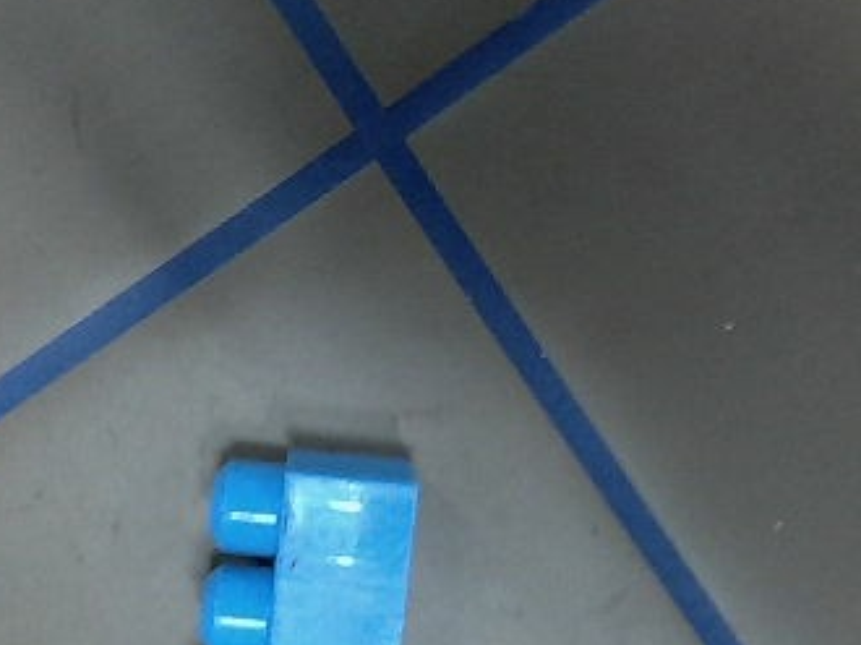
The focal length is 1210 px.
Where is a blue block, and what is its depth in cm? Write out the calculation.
Pixel: (319, 614)
Opposite edges: (205, 612), (400, 630)
Size in pixels = √((400 - 205)² + (630 - 612)²) = 196 px
Actual size ≈ 5.5 cm
Distance from the camera = focal length × actual size / size in pixels = 1210 × 5.5 / 196 = 34.0 cm
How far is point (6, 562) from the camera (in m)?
0.36
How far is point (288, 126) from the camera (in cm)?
34.3
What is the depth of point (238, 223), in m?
0.35
